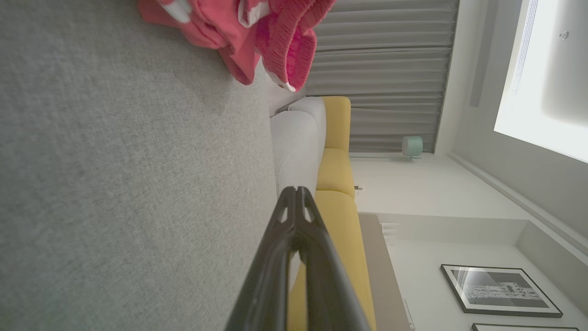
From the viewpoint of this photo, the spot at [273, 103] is 67.7 in away.
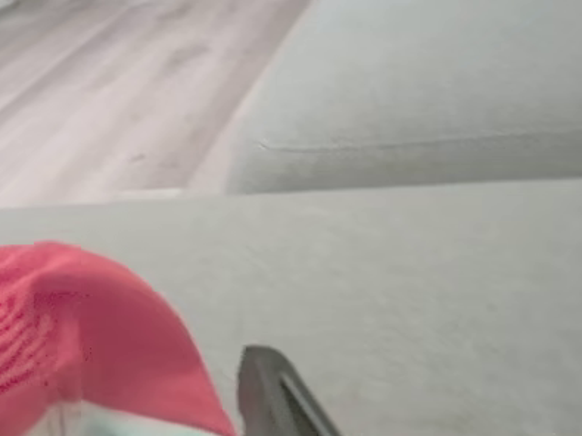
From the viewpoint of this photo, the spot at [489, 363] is 9.9 in away.
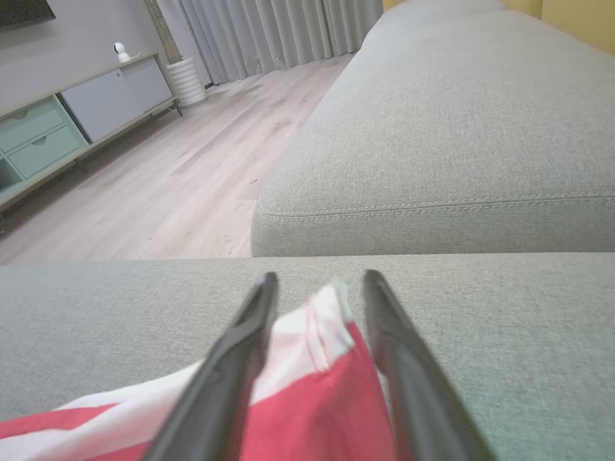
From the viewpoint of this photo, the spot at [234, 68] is 140.5 in away.
